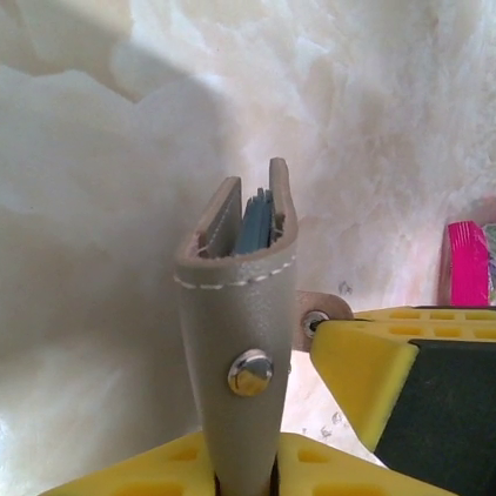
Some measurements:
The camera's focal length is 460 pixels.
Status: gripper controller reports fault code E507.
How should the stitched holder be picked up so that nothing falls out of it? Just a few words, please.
Grip gently, keep the opening up
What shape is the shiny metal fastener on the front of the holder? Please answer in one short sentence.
It is round, with a domed face.
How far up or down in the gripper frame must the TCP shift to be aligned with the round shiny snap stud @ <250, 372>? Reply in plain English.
Roughly 3.5 centimetres up.
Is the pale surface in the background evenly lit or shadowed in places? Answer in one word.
Shadowed
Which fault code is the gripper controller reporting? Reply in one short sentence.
The gripper controller is reporting fault code E507.
